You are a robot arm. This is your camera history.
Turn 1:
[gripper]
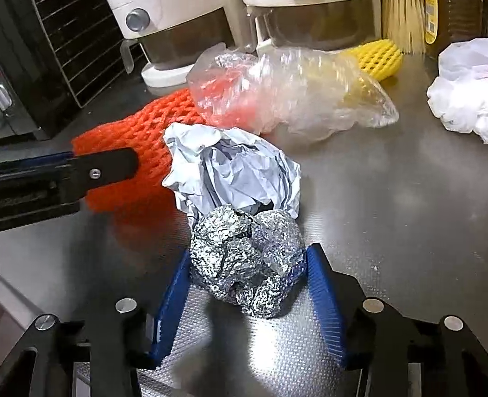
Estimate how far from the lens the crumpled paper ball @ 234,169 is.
128 millimeters
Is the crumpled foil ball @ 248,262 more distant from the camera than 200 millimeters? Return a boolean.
False
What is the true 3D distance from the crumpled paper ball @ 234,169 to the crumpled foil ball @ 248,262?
43 millimeters
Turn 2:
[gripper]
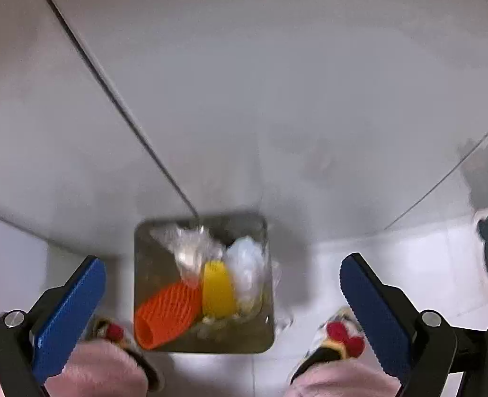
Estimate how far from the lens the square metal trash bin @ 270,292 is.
365 millimeters
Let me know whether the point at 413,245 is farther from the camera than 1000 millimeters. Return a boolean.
False
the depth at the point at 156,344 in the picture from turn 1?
67 millimeters
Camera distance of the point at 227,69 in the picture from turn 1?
157 millimeters
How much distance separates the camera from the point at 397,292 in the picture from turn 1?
108 millimeters
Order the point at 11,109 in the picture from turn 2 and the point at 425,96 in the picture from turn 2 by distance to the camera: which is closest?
The point at 11,109 in the picture from turn 2
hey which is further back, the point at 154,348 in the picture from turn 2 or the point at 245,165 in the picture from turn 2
The point at 154,348 in the picture from turn 2
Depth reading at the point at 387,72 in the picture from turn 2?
166 millimeters
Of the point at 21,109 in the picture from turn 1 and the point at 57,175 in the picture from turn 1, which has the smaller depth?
The point at 57,175 in the picture from turn 1
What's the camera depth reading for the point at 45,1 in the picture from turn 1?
232 millimeters
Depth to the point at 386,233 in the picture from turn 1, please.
129 millimeters
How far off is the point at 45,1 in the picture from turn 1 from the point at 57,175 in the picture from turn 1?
333 millimeters
